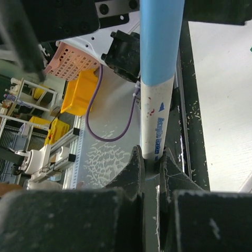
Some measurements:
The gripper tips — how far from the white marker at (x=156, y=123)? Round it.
6 centimetres.
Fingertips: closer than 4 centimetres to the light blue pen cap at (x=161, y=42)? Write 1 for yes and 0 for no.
0
